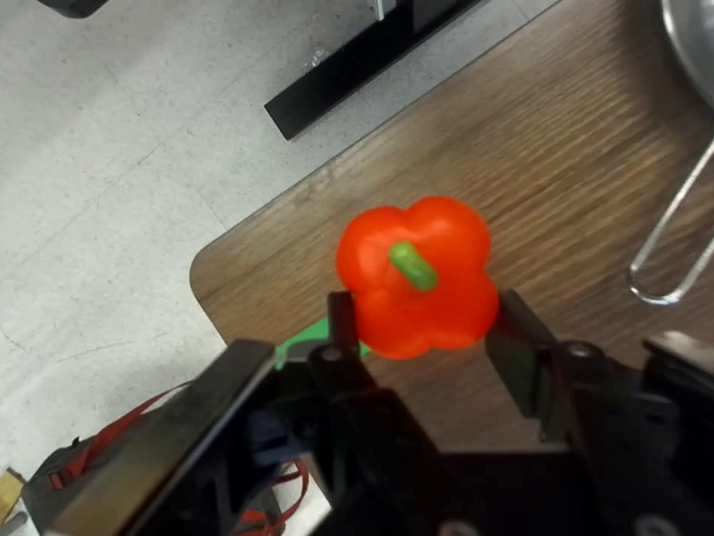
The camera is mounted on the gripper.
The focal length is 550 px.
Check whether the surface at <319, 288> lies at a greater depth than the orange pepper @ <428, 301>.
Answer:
yes
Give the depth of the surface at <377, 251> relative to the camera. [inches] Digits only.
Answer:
6.0
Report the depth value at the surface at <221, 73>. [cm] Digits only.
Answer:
93.7
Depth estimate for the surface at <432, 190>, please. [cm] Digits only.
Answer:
23.8
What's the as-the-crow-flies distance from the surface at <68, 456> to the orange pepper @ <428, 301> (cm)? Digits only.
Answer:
89.5
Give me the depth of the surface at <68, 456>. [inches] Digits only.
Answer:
33.4
